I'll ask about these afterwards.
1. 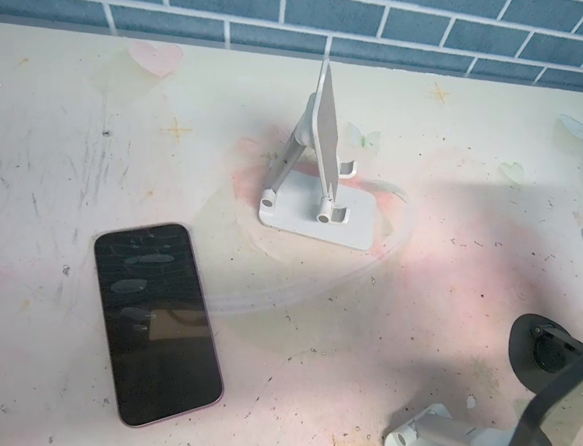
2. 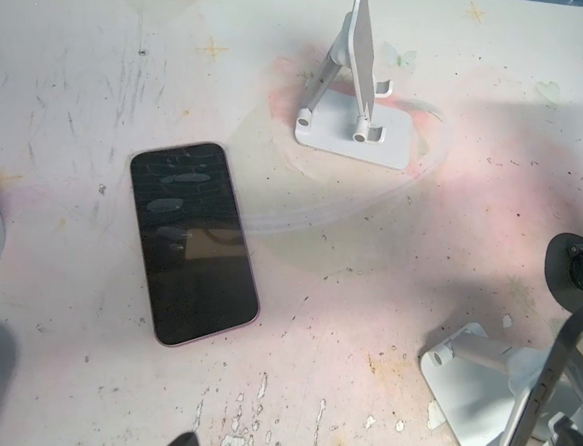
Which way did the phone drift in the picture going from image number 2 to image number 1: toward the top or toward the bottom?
Toward the bottom

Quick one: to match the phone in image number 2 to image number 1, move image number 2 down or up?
Down

